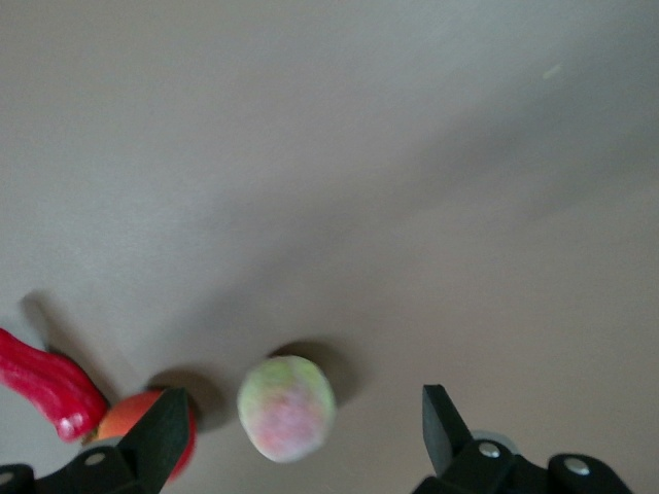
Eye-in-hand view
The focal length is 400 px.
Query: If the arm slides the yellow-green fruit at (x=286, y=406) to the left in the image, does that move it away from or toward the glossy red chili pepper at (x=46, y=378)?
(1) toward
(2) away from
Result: (1) toward
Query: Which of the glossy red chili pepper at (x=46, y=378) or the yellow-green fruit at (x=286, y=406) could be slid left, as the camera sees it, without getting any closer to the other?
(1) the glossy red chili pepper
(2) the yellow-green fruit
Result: (1) the glossy red chili pepper
